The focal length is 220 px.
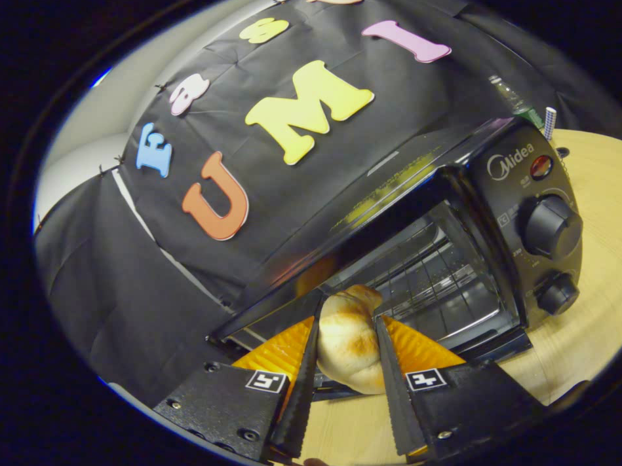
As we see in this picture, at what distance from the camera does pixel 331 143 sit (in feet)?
1.830

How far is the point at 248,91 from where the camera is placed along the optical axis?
1.812 ft

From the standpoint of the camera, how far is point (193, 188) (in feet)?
2.449

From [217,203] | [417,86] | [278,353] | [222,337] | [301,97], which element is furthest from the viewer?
[217,203]

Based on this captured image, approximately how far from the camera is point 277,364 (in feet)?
0.274

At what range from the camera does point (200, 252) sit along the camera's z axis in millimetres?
849

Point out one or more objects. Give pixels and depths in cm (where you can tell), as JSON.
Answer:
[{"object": "knobs", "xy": [552, 226]}, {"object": "rack", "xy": [442, 285]}, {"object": "bun", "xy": [347, 337], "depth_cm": 10.9}]

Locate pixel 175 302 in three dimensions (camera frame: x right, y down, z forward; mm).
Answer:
(-543, 294, 643)

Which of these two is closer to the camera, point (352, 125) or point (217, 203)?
point (352, 125)

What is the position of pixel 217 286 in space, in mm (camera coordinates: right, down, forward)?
(-460, 286, 907)

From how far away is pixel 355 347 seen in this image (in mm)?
103

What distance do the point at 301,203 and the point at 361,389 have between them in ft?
1.988

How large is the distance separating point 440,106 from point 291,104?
0.447 m

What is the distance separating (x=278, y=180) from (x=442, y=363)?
0.655 m

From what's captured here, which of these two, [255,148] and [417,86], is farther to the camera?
[255,148]

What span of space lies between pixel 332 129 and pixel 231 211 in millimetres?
467

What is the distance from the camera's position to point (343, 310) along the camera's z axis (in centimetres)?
13.0

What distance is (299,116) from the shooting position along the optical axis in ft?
1.820
